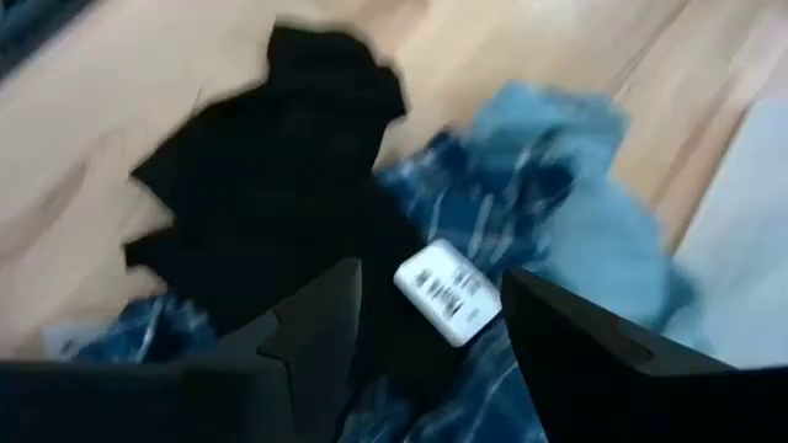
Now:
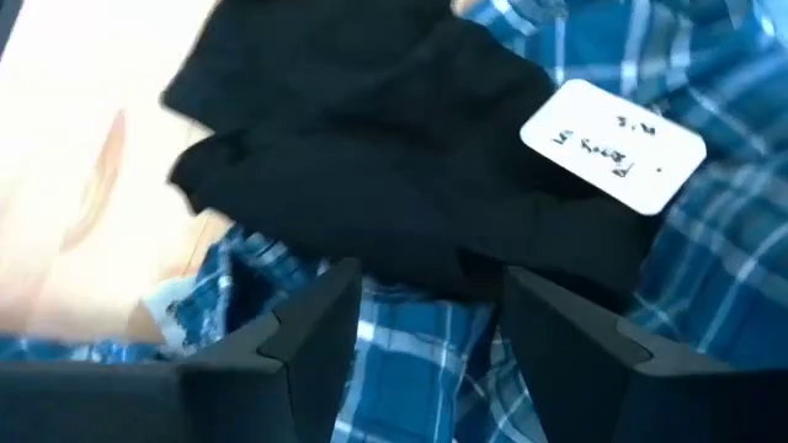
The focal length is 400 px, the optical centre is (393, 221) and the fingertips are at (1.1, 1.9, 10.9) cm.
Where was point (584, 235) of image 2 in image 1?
[421, 349]
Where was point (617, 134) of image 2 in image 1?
[457, 283]
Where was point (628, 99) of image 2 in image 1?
[470, 260]
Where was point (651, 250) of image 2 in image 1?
[463, 368]
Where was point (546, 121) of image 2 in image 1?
[416, 264]
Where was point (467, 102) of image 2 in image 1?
[366, 238]
